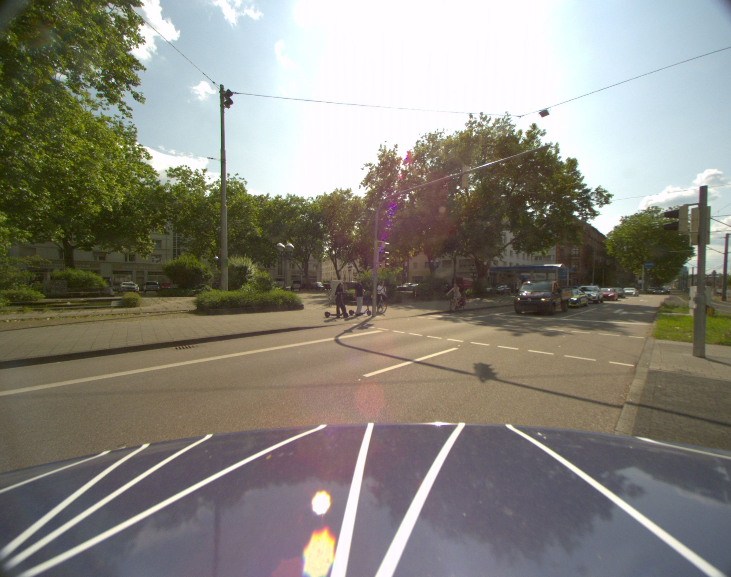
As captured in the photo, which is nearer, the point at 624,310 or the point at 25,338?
the point at 25,338

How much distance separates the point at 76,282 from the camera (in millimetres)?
22025

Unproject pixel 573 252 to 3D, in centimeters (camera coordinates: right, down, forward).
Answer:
(5261, -899, 6651)

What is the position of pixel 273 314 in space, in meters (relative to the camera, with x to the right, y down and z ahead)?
(-4.57, 1.30, 13.53)

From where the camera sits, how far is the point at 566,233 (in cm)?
3005

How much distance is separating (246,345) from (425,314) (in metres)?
9.71

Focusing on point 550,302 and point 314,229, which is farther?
point 314,229

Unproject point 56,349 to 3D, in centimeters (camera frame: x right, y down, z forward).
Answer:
(-751, 149, 673)

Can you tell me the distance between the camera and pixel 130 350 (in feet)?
22.3

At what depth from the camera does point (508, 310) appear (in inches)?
712

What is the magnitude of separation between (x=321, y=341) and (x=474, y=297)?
77.4 feet

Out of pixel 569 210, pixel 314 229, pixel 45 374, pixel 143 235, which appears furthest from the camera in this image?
pixel 314 229

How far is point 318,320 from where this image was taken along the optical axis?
1209cm

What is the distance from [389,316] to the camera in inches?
548

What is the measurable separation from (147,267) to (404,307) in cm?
5598

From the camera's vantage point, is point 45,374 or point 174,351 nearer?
point 45,374

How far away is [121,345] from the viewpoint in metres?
7.16

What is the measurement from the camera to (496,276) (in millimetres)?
56110

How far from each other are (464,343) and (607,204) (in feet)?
99.3

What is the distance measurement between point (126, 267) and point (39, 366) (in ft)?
190

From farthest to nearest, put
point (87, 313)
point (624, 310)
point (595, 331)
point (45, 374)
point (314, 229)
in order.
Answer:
point (314, 229) → point (624, 310) → point (87, 313) → point (595, 331) → point (45, 374)

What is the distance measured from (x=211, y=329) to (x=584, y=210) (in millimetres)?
34742

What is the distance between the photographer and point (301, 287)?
177 ft
